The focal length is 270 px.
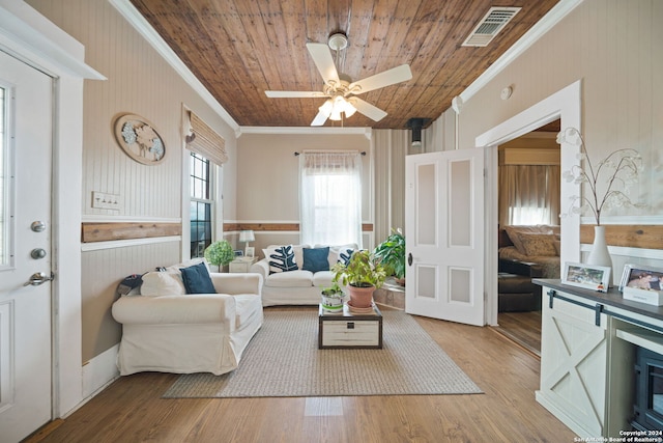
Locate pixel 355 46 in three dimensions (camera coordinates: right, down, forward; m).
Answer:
(0.23, -1.64, 2.56)

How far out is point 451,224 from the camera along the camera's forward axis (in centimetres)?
324

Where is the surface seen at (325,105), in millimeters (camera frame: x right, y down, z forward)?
(-51, -1031, 2434)

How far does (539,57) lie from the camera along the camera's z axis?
91.7 inches

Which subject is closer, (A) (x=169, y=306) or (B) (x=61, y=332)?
(B) (x=61, y=332)

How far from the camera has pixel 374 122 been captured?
4.62m

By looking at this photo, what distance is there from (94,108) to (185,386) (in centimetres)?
206

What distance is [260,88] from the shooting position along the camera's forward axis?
341 centimetres

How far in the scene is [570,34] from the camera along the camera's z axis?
79.6 inches

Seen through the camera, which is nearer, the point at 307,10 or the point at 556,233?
the point at 307,10

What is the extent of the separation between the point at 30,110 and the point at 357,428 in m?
2.58

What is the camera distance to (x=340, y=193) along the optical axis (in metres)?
4.87

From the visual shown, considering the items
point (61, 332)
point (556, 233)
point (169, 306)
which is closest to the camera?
point (61, 332)

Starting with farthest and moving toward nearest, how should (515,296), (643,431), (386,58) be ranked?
(515,296), (386,58), (643,431)

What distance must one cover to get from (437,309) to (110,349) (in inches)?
126

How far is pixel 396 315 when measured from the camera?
3465mm

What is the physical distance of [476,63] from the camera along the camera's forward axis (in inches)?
113

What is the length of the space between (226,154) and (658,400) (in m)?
4.69

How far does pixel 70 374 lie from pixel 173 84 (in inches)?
103

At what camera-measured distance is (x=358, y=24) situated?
2285 mm

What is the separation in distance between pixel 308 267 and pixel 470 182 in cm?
253

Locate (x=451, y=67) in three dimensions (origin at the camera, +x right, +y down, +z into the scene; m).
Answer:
(1.29, -1.65, 2.96)

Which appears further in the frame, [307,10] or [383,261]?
[383,261]
